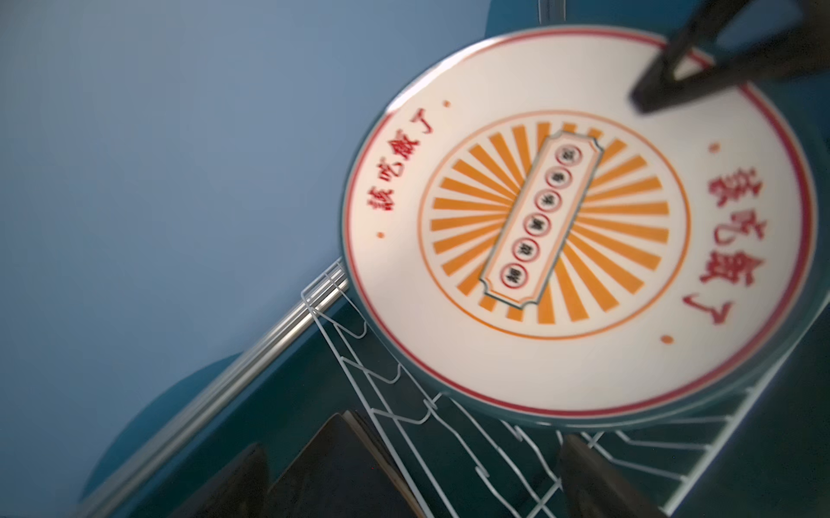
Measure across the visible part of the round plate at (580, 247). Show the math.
True size ≈ 18.8 cm
Edge pixels: (557, 27), (603, 426)
Apparent size = √((603 − 557)² + (426 − 27)²) = 402 px
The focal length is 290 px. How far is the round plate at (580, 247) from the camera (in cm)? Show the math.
Depth = focal length × true size ÷ apparent size = 290 × 18.8 ÷ 402 = 13.6 cm
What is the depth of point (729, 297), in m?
0.11
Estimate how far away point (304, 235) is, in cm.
47.4
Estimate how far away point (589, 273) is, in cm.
13.1
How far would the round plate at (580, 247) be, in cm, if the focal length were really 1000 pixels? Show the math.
Depth = focal length × true size ÷ apparent size = 1000 × 18.8 ÷ 402 = 46.8 cm
